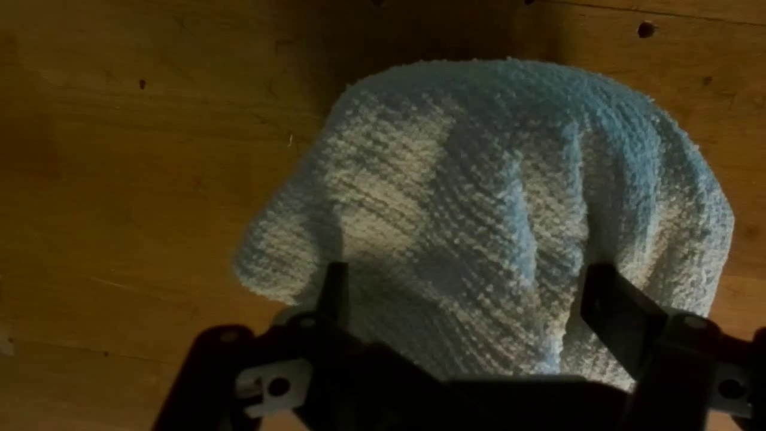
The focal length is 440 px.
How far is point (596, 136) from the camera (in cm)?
14.0
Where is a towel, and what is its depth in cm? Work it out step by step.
Pixel: (498, 172)
Opposite edges: (321, 134), (706, 313)
Span in the image = √((706 - 321)² + (313 - 134)²) = 425 px
Actual span ≈ 14.8 cm
Depth = focal length · actual span / span in the image = 440 · 14.8 / 425 = 15.3 cm
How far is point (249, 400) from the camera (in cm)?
11.1
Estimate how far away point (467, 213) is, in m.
0.146
